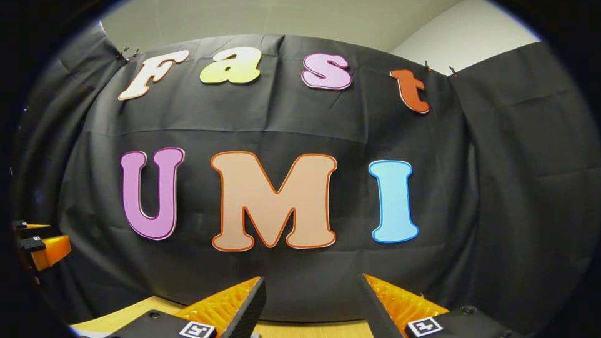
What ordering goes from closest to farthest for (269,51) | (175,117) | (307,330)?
(307,330), (175,117), (269,51)

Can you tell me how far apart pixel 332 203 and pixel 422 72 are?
3.242 ft

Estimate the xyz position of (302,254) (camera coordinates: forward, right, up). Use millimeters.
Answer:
(559, 5, -294)

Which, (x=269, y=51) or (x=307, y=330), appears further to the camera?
(x=269, y=51)

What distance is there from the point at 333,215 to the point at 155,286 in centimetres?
72.3

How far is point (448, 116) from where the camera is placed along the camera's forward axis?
31.01 inches

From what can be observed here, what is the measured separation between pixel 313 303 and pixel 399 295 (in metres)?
0.575

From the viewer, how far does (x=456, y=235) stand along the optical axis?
0.600 meters

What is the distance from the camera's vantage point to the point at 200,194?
543 millimetres

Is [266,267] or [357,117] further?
[357,117]

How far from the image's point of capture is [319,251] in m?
0.566

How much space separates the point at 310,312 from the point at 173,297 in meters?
0.504

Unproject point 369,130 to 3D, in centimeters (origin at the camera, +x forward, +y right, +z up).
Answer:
(69.3, 24.9, 16.6)

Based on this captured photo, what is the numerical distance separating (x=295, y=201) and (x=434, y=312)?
0.532 m

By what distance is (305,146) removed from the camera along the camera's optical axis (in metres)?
0.633

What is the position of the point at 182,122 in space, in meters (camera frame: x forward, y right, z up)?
(0.586, -0.403, 0.193)

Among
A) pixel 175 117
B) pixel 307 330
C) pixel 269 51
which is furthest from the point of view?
pixel 269 51

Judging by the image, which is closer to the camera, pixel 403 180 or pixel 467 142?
pixel 403 180

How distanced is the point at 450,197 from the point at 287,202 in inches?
25.67

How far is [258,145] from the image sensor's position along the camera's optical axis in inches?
23.88

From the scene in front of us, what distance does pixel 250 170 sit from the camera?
57.3 cm

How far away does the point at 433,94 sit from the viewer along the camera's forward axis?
2.693ft

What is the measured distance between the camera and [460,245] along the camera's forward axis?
1.933ft
